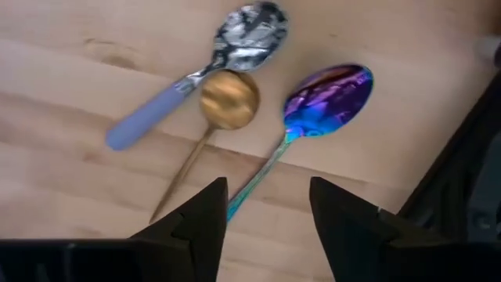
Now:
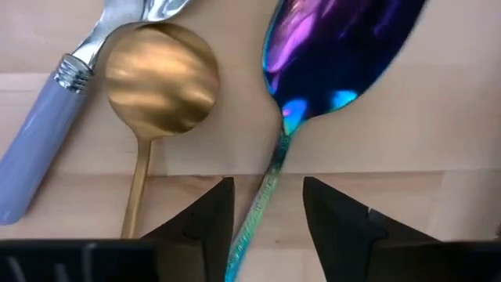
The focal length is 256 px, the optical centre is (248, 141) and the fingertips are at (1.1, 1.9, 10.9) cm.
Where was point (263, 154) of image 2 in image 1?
[269, 148]
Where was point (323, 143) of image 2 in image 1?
[303, 151]
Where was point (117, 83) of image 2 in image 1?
[208, 96]
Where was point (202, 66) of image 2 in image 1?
[253, 97]
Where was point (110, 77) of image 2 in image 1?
[206, 93]
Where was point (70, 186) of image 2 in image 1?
[159, 138]
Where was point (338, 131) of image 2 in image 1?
[313, 147]
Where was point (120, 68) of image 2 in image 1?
[212, 89]
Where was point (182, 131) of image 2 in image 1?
[234, 128]
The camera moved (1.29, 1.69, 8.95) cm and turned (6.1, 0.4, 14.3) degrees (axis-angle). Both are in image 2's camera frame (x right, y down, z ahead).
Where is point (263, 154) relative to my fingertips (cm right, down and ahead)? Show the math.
Match in image 1: (269, 148)
Lens distortion: small
Without the rotation = (269, 148) rotated by (-6.1, -0.4, -14.3) degrees = (272, 170)
Shift in y = 170 - 154 = 16 px
Pixels from centre = 170 - 141 = 29 px
Depth = (focal length * move down - pixels from centre * move ahead) / shift = (256 * 1.69 - 29 * 8.95) / 16 = (432.64 - 259.55) / 16 = 173.09 / 16 = 10.8 cm
Right of the camera = (x - centre x) * depth / focal length = (263 - 248) * 10.8 / 256 = 0.6 cm
Down from the camera = (y - centre y) * depth / focal length = (154 - 141) * 10.8 / 256 = 0.5 cm
From the fingertips = (right, down, depth) - fingertips = (0.6, 0.5, 10.8) - (1.1, 1.9, 10.9) = (-0.5, -1.4, -0.1) cm
Between the fingers? maybe
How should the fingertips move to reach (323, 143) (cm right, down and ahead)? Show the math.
Match in image 1: (303, 151)
Lens distortion: small
Without the rotation = (303, 151) rotated by (-6.1, -0.4, -14.3) degrees = (306, 164)
Shift in y = 164 - 143 = 21 px
Pixels from centre = 164 - 141 = 23 px
Depth = (focal length * move down - pixels from centre * move ahead) / shift = (256 * 1.69 - 23 * 8.95) / 21 = (432.64 - 205.85) / 21 = 226.79 / 21 = 10.8 cm
Right of the camera = (x - centre x) * depth / focal length = (323 - 248) * 10.8 / 256 = 3.2 cm
Down from the camera = (y - centre y) * depth / focal length = (143 - 141) * 10.8 / 256 = 0.1 cm
From the fingertips = (right, down, depth) - fingertips = (3.2, 0.1, 10.8) - (1.1, 1.9, 10.9) = (2.1, -1.8, -0.1) cm
Between the fingers? maybe
